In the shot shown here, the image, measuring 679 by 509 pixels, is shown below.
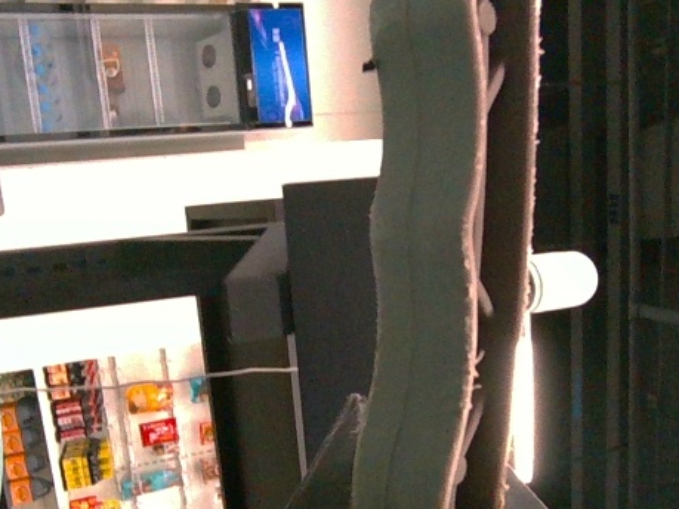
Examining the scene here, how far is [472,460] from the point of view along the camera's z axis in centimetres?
6.7

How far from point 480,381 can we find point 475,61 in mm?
36

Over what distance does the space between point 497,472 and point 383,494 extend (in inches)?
0.54

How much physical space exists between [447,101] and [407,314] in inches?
0.95

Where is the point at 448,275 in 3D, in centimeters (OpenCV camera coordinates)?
(1.2, 0.2, 6.5)

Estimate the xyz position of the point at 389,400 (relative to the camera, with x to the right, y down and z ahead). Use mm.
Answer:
(6, 17, 66)

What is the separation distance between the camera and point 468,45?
0.216 ft

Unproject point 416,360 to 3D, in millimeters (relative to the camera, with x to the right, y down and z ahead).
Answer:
(9, 12, 66)

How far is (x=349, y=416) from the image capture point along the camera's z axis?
0.302ft

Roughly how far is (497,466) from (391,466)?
0.013 m

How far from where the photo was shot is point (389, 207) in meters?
0.069

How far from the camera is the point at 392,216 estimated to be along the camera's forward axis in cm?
6.9

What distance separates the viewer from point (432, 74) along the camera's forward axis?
0.067 m

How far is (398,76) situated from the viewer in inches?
2.74

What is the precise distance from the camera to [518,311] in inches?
2.70

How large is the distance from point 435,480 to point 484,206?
31mm

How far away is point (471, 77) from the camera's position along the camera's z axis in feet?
0.216
